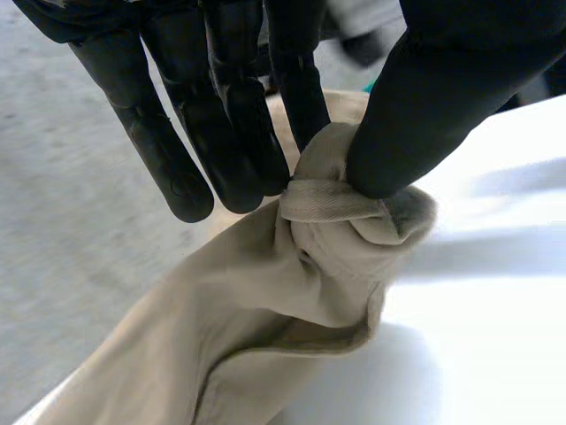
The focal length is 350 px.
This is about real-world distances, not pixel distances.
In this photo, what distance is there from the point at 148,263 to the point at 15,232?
228 mm

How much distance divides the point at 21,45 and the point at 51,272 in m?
0.404

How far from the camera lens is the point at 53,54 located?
637mm

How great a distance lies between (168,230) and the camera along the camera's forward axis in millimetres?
741

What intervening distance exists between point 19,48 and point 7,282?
40.8 centimetres

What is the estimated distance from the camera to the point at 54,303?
60.6cm

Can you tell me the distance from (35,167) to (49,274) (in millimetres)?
190

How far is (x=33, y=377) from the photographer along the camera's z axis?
57.9 centimetres

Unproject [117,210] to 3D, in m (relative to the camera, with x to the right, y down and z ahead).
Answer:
(-0.329, -0.010, 0.683)

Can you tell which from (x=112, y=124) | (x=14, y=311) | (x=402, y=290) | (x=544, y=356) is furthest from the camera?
(x=112, y=124)

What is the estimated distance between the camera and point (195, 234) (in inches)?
30.61

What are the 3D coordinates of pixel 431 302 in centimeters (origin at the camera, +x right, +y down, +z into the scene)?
(13.2, 7.8, 30.9)

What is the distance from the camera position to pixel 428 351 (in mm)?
270

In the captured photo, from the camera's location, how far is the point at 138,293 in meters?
0.693

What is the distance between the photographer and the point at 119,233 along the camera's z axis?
68.1 cm

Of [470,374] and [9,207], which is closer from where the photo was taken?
[470,374]

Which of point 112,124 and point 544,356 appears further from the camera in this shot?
point 112,124
